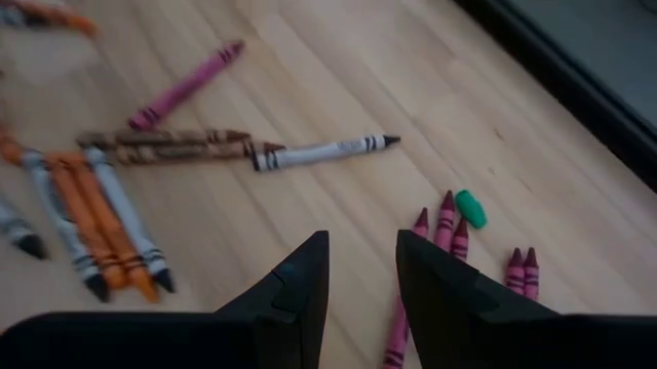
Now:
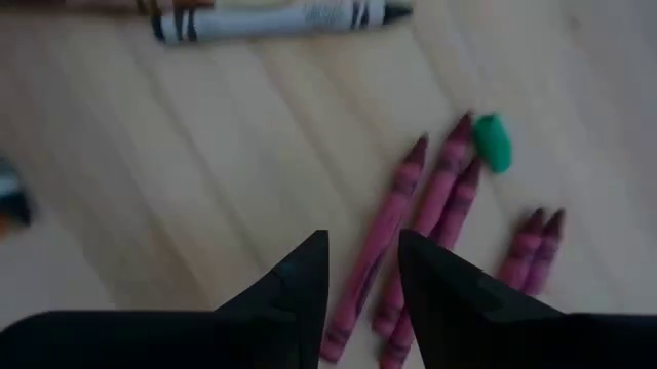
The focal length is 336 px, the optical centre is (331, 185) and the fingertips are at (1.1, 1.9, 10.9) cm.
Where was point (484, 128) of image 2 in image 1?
[462, 198]
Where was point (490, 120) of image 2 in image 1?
[465, 192]
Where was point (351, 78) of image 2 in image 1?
[371, 180]
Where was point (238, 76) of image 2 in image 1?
[302, 185]
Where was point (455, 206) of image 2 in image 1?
[457, 252]
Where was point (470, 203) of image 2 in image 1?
[467, 249]
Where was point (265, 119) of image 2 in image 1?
[320, 209]
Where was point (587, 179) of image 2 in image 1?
[543, 226]
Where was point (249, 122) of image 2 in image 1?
[310, 212]
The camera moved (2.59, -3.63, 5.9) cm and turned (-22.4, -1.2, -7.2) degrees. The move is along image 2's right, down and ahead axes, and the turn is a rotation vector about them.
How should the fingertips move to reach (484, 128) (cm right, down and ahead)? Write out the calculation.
In image 1: (462, 198)
Lens distortion: small
Corrected for the turn = (462, 198) rotated by (22.4, 1.2, 7.2) degrees = (483, 80)
Disparity in y = 80 - 128 = -48 px
Pixels from centre = 80 - 185 = -105 px
Depth = (focal length × move down - pixels from centre × move ahead) / disparity = (336 × (-3.63) - (-105) × 5.9) / (-48) = (-1219.68 - (-619.5)) / (-48) = -600.18 / (-48) = 12.5 cm
Right of the camera = (x - centre x) × depth / focal length = (484 - 331) × 12.5 / 336 = 5.7 cm
Down from the camera = (y - centre y) × depth / focal length = (128 - 185) × 12.5 / 336 = -2.1 cm
From the fingertips = (right, down, depth) - fingertips = (5.7, -2.1, 12.5) - (1.1, 1.9, 10.9) = (4.6, -4.0, 1.6) cm
Would closing now pinch that exact spot? no
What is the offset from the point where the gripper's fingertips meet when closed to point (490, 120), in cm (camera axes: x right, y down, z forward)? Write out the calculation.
In image 1: (465, 192)
Lens distortion: small
Corrected for the turn = (465, 192) rotated by (22.4, 1.2, 7.2) degrees = (488, 74)
Disparity in y = 74 - 120 = -46 px
Pixels from centre = 74 - 185 = -111 px
Depth = (focal length × move down - pixels from centre × move ahead) / disparity = (336 × (-3.63) - (-111) × 5.9) / (-46) = (-1219.68 - (-654.9)) / (-46) = -564.78 / (-46) = 12.3 cm
Right of the camera = (x - centre x) × depth / focal length = (490 - 331) × 12.3 / 336 = 5.8 cm
Down from the camera = (y - centre y) × depth / focal length = (120 - 185) × 12.3 / 336 = -2.4 cm
From the fingertips = (right, down, depth) - fingertips = (5.8, -2.4, 12.3) - (1.1, 1.9, 10.9) = (4.7, -4.3, 1.4) cm
Would closing now pinch that exact spot? no
